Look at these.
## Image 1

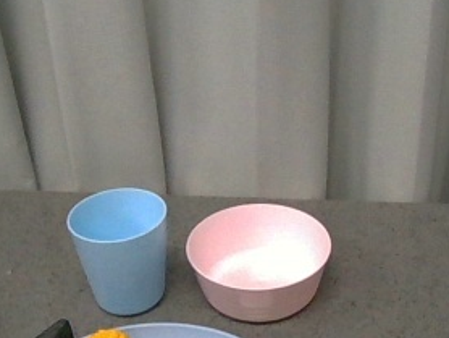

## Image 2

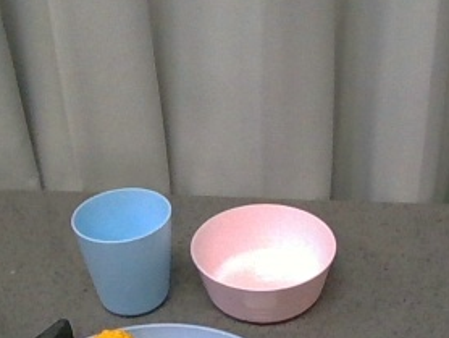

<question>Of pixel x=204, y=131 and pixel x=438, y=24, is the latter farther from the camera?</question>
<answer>No</answer>
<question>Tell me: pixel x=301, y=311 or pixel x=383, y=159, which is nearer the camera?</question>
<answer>Pixel x=301, y=311</answer>
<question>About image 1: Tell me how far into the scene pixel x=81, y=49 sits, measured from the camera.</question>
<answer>62.3 centimeters</answer>
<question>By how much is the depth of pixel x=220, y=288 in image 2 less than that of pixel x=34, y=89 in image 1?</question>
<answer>17.5 centimeters</answer>
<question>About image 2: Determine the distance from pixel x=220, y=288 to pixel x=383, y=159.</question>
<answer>25.3 centimeters</answer>
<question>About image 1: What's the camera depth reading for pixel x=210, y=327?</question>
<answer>51.8 centimeters</answer>
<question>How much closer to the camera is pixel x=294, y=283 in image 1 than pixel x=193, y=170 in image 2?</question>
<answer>20.9 centimeters</answer>
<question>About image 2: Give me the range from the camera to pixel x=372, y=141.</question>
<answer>66.1 centimeters</answer>
